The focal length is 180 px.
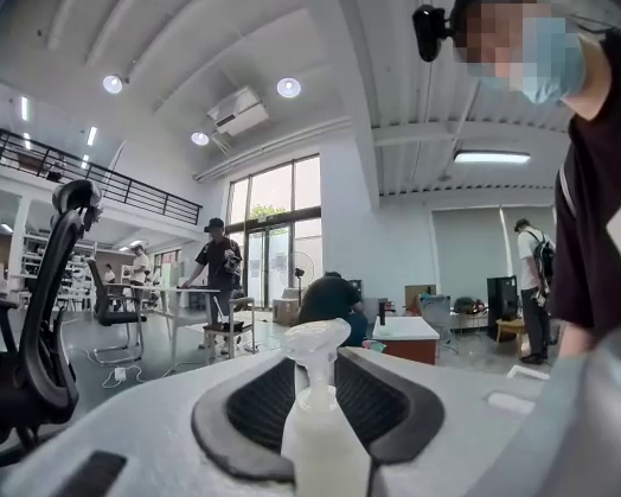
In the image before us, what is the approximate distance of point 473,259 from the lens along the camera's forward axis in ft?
9.426

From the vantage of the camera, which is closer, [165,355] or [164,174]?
[165,355]

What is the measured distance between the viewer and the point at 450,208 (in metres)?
3.125

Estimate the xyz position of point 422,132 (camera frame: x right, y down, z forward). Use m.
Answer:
(1.306, -1.398, 1.718)

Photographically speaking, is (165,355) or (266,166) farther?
(266,166)

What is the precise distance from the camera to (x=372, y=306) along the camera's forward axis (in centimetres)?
331.7

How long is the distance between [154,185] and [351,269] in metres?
6.128

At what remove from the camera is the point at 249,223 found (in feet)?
17.365

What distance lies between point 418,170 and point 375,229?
146.4 cm

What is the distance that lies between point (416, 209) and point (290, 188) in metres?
3.309

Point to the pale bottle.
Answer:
(320,437)

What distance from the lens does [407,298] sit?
10.622 feet

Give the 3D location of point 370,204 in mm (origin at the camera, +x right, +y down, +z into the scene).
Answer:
(1225, -915, 3543)

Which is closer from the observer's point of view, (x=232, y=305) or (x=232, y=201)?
(x=232, y=305)

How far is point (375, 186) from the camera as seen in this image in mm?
2812

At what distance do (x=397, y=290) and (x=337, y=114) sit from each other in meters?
4.549

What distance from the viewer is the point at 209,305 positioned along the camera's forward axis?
164.8 cm

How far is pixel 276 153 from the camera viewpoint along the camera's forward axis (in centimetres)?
505.5
